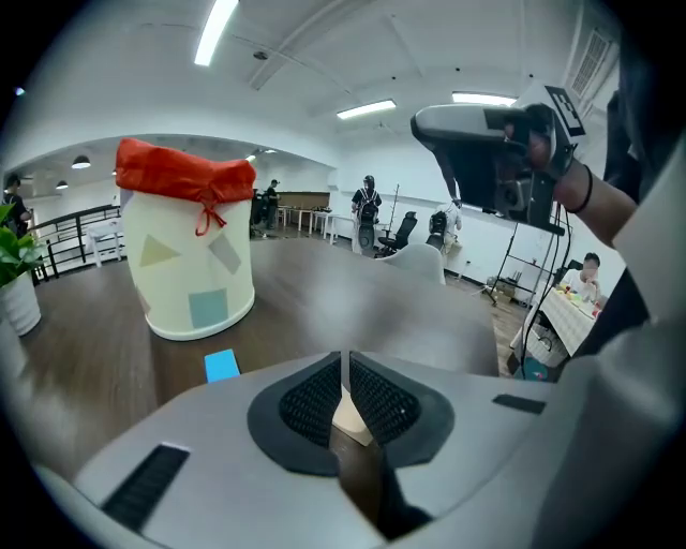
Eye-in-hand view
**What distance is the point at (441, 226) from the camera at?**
2.389 m

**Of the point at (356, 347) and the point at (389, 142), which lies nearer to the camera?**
the point at (356, 347)

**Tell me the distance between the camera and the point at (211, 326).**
0.161 m

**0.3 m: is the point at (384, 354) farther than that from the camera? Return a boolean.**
false

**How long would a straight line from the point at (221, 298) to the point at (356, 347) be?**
0.177 m

